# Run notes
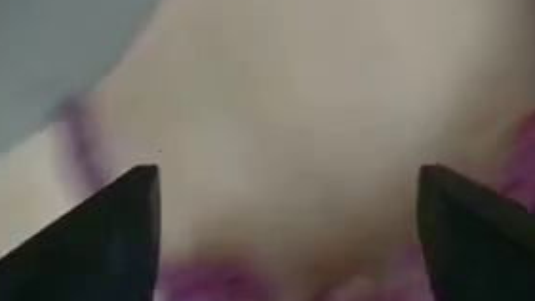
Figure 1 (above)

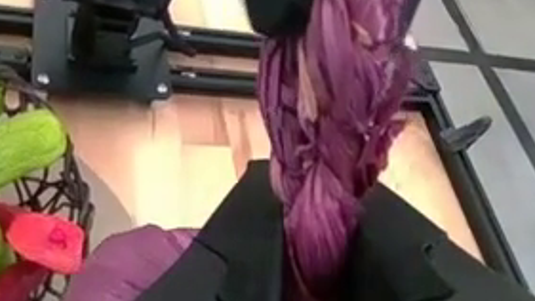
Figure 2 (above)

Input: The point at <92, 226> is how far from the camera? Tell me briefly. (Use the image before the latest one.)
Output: It's roughly 7.9 cm from the lens.
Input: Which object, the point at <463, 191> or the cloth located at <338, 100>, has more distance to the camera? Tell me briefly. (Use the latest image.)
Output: That's the point at <463, 191>.
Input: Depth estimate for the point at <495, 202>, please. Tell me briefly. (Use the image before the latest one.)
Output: The point at <495, 202> sits about 9.1 cm away.
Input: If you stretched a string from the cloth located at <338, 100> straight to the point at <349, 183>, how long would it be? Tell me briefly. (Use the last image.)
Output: 1.2 cm or so.
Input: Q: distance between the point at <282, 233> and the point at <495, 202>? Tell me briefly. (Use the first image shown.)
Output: Roughly 19.4 cm.
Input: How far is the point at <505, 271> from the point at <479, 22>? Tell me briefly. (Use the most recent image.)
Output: 213.4 cm or so.
